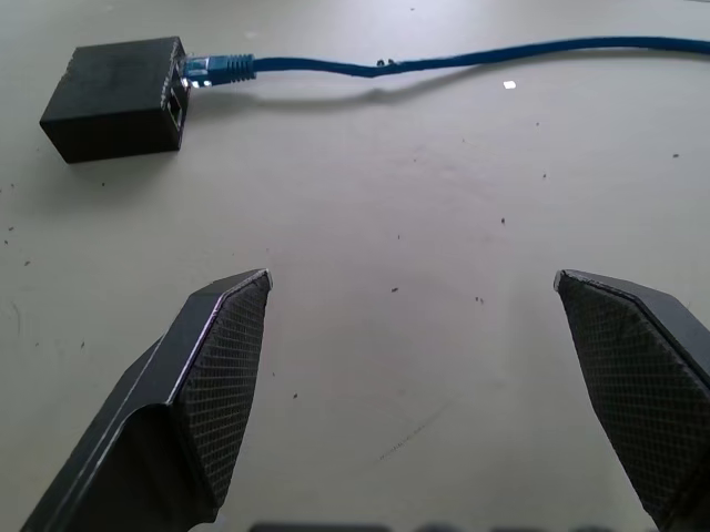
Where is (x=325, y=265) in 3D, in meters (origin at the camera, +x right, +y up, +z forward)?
(-0.007, 0.000, 0.132)

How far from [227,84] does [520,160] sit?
0.122 metres

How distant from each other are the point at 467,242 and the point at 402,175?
1.35 inches

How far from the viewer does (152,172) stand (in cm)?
15.8

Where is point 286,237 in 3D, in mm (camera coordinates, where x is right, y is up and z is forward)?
(-20, 9, 139)

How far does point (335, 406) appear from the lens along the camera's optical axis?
0.344 feet

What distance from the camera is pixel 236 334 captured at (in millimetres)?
80

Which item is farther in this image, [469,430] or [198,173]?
[198,173]

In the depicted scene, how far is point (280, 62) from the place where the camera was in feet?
0.577

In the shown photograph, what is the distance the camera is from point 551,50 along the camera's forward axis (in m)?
0.189

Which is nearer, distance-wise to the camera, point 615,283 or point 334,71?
point 615,283

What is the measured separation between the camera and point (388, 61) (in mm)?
185

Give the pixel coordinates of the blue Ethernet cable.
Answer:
[444, 61]

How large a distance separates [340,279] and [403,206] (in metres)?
0.035

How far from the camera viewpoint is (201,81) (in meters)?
0.174

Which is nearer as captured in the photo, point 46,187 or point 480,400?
point 480,400

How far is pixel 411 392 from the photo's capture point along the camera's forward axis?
108mm

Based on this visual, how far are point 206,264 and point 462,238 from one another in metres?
0.078
